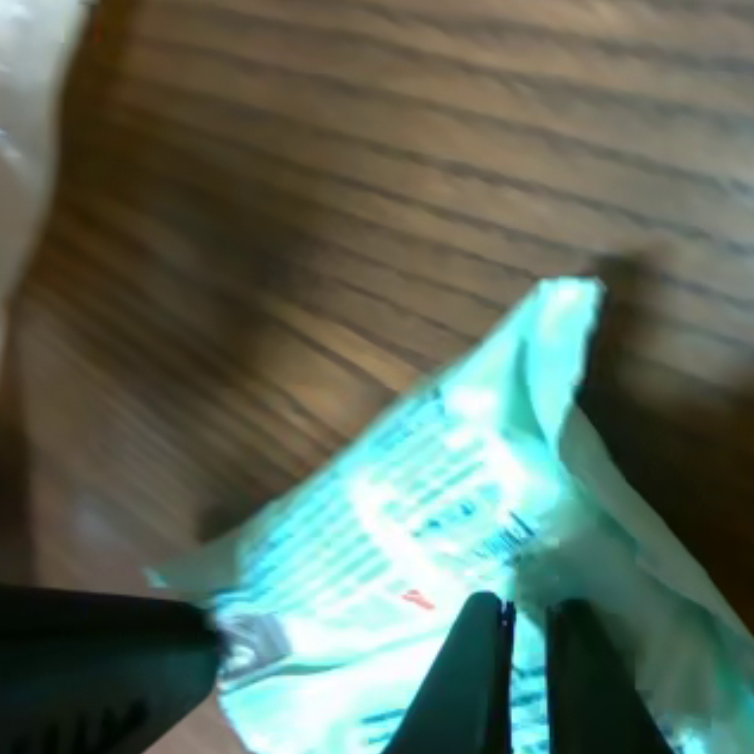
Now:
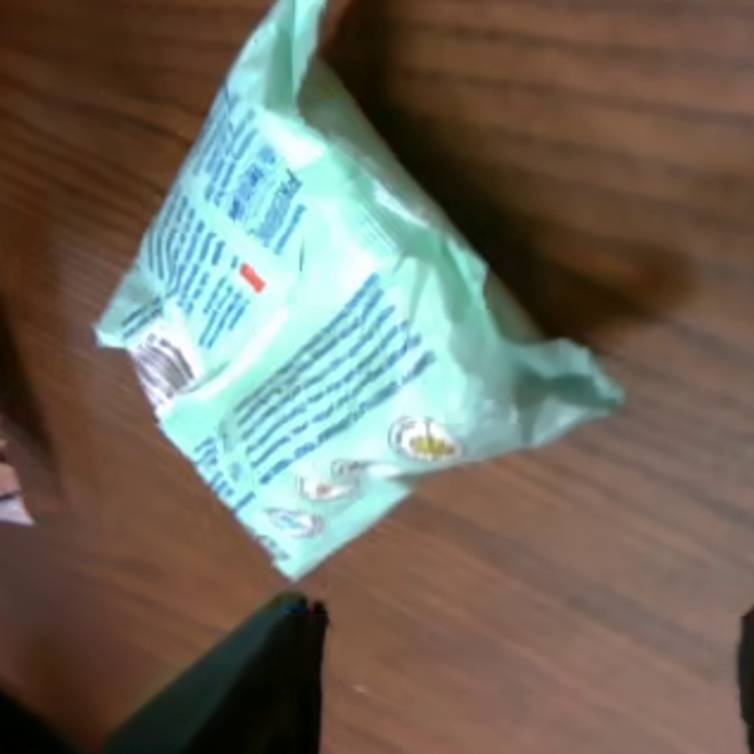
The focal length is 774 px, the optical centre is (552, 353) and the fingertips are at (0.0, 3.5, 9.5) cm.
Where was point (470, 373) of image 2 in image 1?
out of view
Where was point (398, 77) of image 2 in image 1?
[635, 366]
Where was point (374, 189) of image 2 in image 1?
[636, 550]
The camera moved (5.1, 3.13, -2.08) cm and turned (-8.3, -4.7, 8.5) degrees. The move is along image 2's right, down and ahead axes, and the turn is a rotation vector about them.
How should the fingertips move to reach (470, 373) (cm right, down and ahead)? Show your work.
Same point in image 1: out of view, so can't triangulate
Depth: about 11.4 cm
Right of the camera = (x - centre x) * depth / focal length = (470 - 552) * 11.4 / 774 = -1.2 cm
Down from the camera = (y - centre y) * depth / focal length = (373 - 353) * 11.4 / 774 = 0.3 cm
Offset = (right, down, depth) - fingertips = (-1.2, 0.3, 11.4) - (0.0, 3.5, 9.5) = (-1.2, -3.2, 1.9) cm
Would the fingertips close on that exact spot? no
